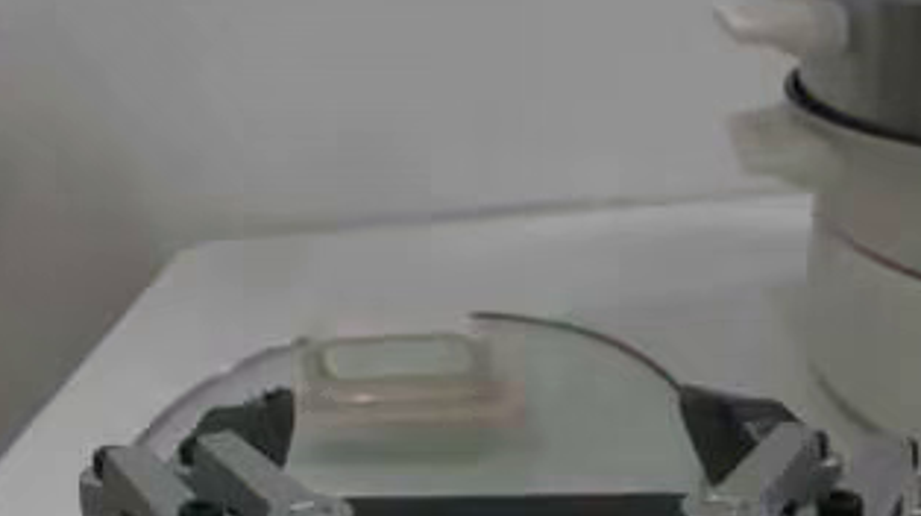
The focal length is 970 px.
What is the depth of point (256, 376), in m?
0.561
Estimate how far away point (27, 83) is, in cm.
79.6
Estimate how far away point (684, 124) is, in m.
0.759
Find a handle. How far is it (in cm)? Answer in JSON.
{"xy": [793, 21], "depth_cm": 40.8}
